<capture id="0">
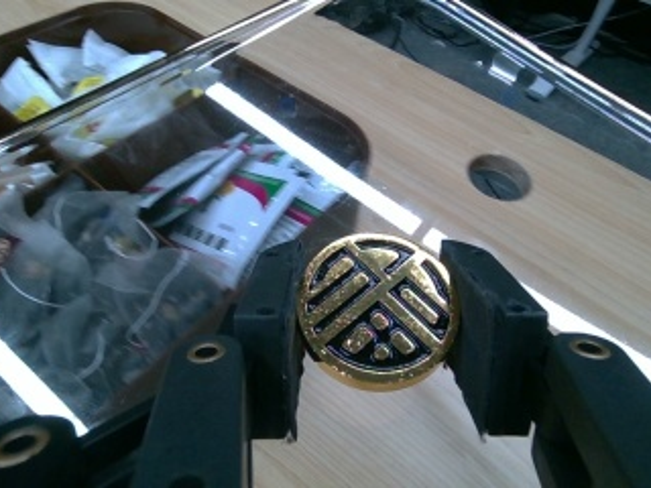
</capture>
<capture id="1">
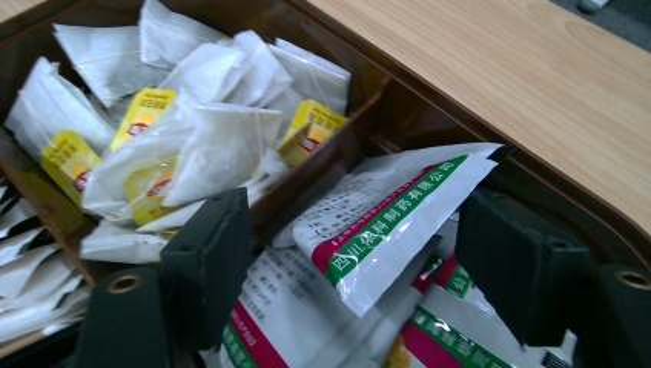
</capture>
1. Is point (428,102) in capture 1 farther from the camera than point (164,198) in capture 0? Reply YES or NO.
NO
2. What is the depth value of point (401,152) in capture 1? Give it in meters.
0.152 metres
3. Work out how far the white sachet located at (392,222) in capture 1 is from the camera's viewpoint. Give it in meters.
0.102 metres
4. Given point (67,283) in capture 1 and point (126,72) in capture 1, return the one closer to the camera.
point (67,283) in capture 1
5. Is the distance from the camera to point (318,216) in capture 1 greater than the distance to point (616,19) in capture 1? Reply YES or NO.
NO
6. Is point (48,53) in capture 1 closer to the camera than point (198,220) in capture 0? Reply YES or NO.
YES
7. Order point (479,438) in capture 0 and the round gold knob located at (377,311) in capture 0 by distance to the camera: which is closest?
the round gold knob located at (377,311) in capture 0
